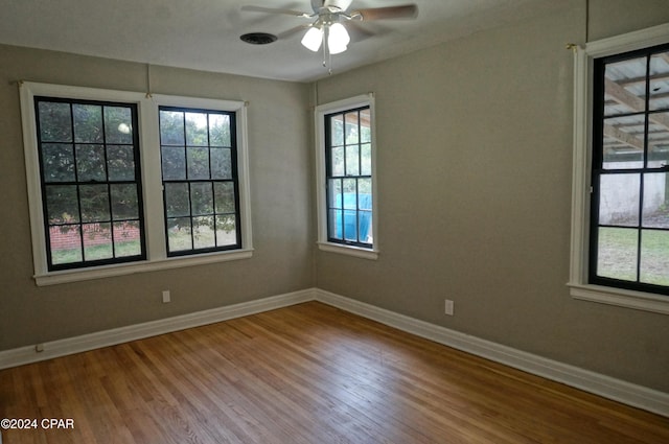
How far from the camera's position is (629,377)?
2.80 meters

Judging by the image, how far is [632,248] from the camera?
2779mm

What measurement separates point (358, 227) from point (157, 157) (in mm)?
2196

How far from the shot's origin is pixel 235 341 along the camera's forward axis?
13.5 feet

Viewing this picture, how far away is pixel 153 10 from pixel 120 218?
2037 millimetres

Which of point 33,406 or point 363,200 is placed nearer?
point 33,406

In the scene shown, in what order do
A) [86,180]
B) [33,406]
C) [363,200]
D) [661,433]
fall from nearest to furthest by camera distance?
1. [661,433]
2. [33,406]
3. [86,180]
4. [363,200]

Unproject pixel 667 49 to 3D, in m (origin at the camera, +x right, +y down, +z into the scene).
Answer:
(1.98, -1.02, 2.59)

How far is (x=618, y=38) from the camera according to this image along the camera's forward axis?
268 centimetres

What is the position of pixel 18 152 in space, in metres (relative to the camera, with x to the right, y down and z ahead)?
(-2.61, -0.58, 3.60)

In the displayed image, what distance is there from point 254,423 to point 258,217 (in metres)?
2.65

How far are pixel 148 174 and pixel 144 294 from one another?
46.0 inches

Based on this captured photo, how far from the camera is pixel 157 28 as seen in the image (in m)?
3.26

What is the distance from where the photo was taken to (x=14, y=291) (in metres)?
3.65

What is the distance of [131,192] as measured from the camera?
166 inches

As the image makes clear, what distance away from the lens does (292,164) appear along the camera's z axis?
522 cm

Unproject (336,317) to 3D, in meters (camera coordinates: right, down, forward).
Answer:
(0.02, 1.04, 4.76)

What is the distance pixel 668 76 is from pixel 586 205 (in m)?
0.87

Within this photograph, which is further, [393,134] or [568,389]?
[393,134]

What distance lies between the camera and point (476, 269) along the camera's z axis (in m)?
3.62

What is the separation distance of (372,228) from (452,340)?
1385 mm

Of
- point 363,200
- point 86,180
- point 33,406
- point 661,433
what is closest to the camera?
point 661,433

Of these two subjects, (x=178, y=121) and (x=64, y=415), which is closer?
(x=64, y=415)
